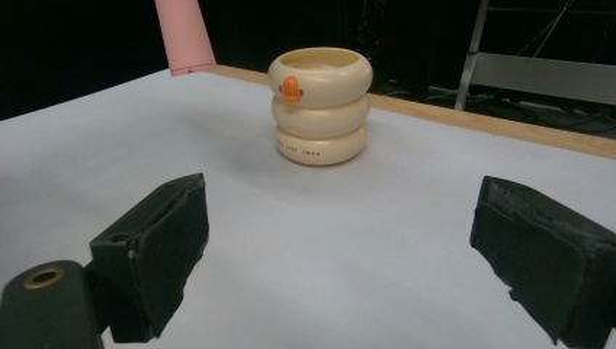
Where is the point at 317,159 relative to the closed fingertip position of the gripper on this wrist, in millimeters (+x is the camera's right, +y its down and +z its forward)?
(1, -21, 203)

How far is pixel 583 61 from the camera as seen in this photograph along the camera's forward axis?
1430mm

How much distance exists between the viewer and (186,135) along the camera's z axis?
1.308 ft

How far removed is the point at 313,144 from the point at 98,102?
0.408 m

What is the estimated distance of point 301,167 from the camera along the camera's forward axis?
1.080ft

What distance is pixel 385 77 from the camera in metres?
2.015

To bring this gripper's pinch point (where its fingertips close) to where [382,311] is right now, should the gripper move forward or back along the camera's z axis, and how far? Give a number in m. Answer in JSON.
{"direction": "forward", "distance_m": 0.083}

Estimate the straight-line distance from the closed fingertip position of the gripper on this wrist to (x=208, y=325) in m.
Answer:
0.137

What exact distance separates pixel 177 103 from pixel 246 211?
292 mm

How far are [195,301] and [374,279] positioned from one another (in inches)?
4.71

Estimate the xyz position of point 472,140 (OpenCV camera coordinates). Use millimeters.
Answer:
(190, -39, 361)

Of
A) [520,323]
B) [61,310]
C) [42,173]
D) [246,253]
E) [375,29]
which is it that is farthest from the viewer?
[375,29]

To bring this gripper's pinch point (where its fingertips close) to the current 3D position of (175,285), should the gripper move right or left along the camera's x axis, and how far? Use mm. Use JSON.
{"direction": "left", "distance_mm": 40}

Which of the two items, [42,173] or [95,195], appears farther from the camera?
[42,173]

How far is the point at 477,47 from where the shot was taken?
1.446 meters

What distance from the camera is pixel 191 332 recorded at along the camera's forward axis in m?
0.190

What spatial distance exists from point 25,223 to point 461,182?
1.299 ft

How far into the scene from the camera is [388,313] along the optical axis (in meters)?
0.194

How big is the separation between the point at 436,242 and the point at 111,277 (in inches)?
8.91

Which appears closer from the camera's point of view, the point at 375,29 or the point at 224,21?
the point at 224,21

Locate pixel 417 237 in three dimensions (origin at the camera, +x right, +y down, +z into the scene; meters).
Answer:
(0.085, 0.049, 0.244)

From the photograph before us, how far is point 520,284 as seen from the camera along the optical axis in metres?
0.076

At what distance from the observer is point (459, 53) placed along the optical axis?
173.5cm

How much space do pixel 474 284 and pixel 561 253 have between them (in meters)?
0.164

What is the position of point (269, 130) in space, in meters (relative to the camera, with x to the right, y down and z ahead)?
(-0.048, -0.056, 0.402)

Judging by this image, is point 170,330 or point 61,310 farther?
point 170,330

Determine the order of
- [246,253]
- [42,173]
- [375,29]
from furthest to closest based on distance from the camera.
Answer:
1. [375,29]
2. [42,173]
3. [246,253]
